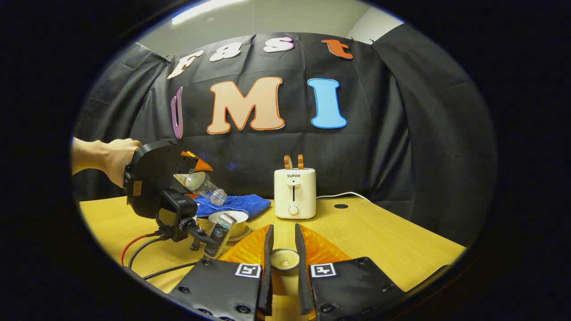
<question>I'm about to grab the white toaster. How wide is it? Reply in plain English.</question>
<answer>Approximately 0.123 meters.</answer>
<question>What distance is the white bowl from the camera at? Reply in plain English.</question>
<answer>It's about 0.262 meters away.</answer>
